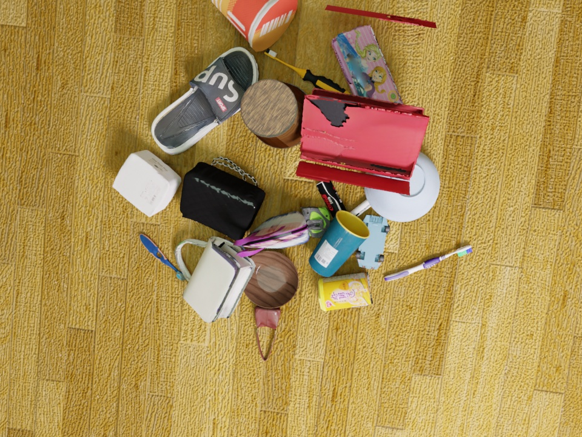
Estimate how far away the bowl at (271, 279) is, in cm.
114.8
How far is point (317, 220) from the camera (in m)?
1.108
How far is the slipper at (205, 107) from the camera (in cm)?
110.5
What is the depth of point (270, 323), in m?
1.153
